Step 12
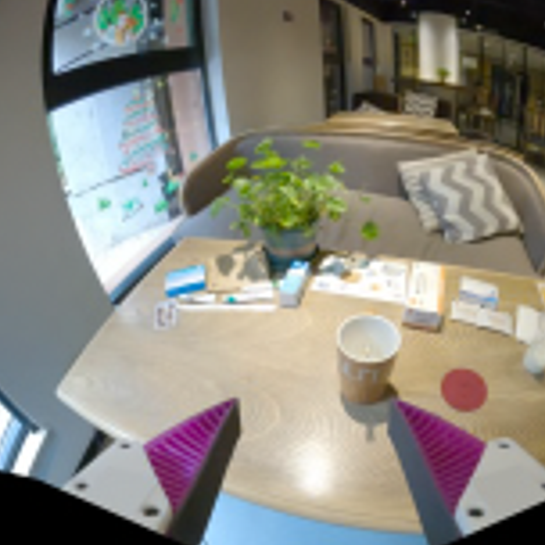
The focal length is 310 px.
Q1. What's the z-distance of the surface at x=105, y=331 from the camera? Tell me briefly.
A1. About 68.5 cm.

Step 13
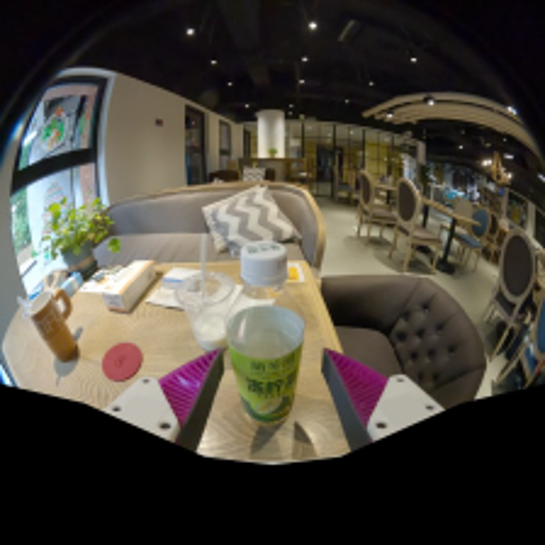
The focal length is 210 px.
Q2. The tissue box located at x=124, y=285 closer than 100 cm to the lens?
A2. Yes

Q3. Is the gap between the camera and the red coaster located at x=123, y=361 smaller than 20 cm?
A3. No

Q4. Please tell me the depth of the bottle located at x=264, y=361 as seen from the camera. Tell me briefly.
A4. Approximately 13.5 cm.

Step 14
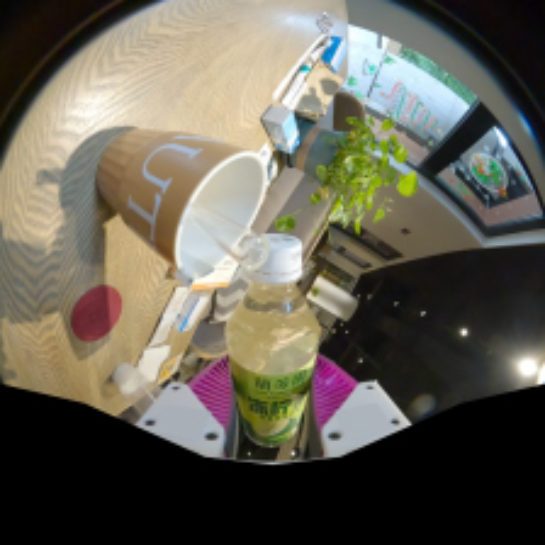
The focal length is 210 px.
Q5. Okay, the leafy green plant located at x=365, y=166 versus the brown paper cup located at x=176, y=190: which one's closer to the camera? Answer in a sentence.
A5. That would be the brown paper cup.

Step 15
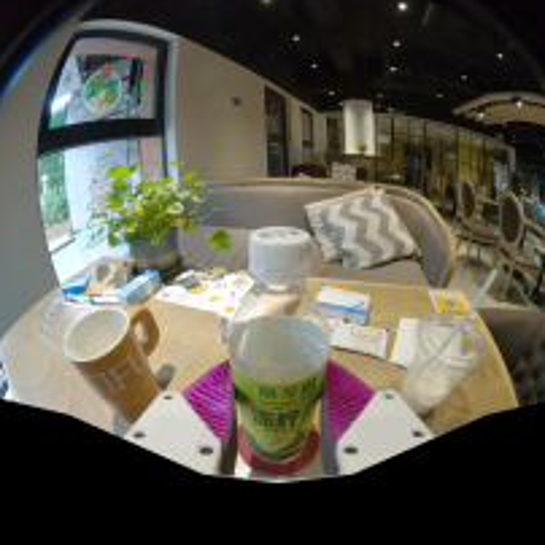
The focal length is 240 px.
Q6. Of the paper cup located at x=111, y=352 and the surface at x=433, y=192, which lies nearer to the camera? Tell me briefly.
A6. The paper cup located at x=111, y=352, it seems.

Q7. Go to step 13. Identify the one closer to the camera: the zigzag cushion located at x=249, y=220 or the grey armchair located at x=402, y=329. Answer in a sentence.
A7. I'd say the grey armchair.

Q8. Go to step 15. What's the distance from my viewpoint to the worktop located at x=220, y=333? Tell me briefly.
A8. 37.6 cm, roughly.

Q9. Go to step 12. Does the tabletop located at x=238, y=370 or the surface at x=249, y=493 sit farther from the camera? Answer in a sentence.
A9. I think the tabletop located at x=238, y=370.

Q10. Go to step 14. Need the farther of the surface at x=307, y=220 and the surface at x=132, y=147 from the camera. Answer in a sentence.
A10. The surface at x=307, y=220 is deeper.

